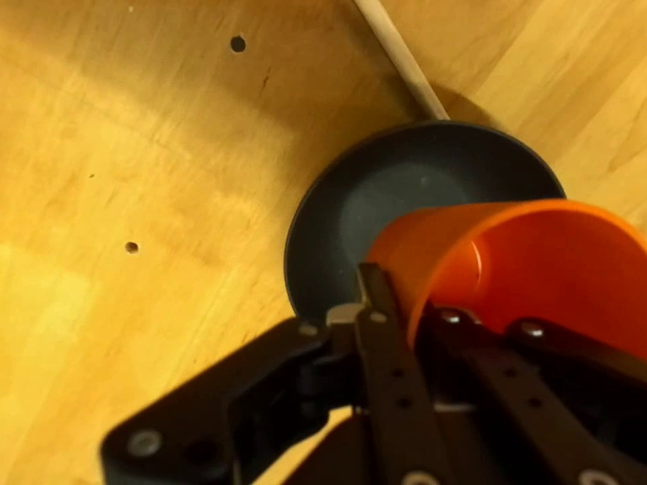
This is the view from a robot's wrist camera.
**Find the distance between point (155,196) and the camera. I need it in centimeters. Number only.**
33.6

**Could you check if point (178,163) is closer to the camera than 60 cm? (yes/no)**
Yes.

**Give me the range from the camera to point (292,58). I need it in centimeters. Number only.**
30.5

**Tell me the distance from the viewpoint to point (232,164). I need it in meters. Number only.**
0.331

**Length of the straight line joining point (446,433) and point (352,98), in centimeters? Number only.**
26.1

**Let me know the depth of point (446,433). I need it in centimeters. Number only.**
9.0

